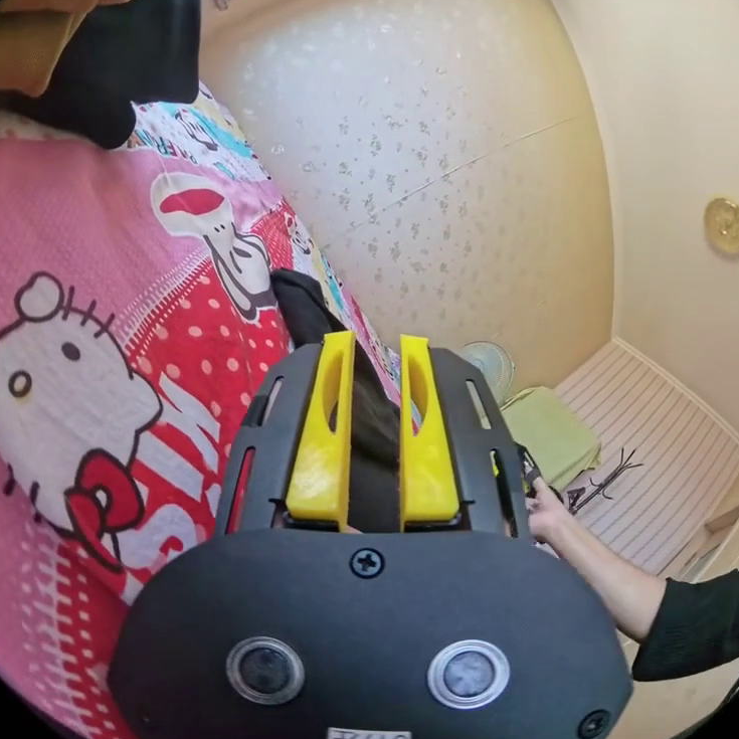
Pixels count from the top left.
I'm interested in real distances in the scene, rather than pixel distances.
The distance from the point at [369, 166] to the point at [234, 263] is 1.33 m.
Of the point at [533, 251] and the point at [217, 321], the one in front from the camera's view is the point at [217, 321].
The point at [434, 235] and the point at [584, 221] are 1.42 m apart.
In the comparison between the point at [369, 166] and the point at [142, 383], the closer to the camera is the point at [142, 383].
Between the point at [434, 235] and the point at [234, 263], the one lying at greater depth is the point at [434, 235].
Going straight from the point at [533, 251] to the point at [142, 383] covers 2.25 m.
